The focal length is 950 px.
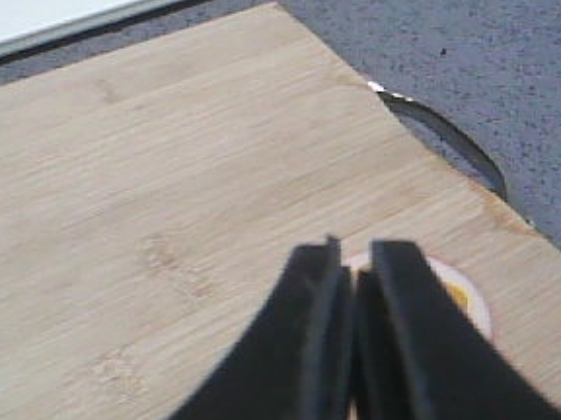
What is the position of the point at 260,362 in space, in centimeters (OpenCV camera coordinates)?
(-0.2, 1.4, 9.2)

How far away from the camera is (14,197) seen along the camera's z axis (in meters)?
0.359

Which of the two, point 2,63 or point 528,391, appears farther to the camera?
point 2,63

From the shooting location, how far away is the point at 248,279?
0.331m

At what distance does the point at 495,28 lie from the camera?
1.530 feet

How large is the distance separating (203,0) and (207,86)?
96 mm

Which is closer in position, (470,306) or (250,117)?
(470,306)

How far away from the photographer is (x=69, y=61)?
0.444m

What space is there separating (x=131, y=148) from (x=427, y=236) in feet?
0.396

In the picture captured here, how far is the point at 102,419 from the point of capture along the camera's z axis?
0.964ft

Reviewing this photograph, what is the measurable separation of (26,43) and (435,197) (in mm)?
205

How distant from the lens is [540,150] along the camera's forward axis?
1.314 ft

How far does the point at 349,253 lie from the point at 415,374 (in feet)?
0.817

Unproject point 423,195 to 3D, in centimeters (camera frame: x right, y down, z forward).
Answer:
(5.4, -0.5, 35.9)

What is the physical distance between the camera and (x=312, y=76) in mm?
411

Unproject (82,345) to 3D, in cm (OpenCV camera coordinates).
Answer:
(-6.1, 4.1, 31.2)

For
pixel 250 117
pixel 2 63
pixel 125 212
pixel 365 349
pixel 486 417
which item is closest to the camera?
pixel 486 417

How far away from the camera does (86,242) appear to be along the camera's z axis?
13.52 inches

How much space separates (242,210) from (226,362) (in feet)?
0.857

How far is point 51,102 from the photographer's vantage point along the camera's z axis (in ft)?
1.310

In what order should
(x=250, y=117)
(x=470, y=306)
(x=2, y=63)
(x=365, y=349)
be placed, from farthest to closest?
(x=2, y=63)
(x=250, y=117)
(x=470, y=306)
(x=365, y=349)

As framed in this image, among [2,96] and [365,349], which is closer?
[365,349]

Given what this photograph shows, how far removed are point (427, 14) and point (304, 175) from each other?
0.155m
